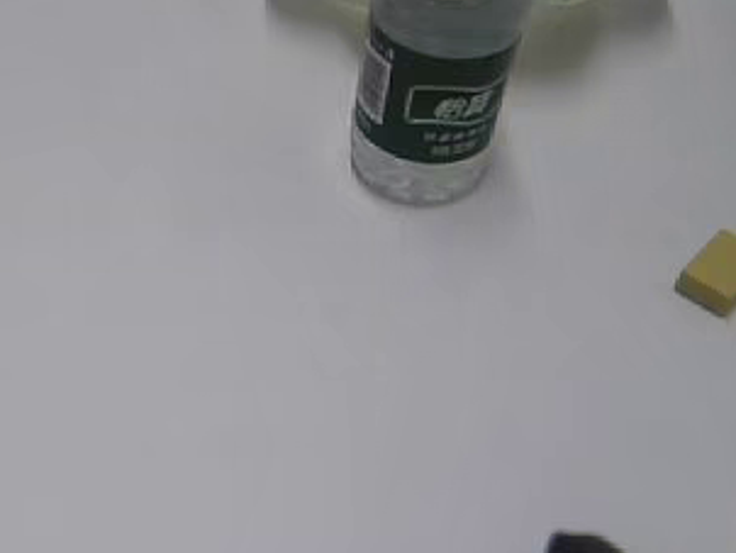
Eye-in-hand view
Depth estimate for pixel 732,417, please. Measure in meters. 0.450 meters
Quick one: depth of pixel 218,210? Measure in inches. 19.4 inches
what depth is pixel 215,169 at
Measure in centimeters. 50.9 centimeters
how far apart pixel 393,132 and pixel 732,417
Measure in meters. 0.163 meters
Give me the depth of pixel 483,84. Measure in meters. 0.465 meters
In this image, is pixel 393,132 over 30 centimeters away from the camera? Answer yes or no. yes
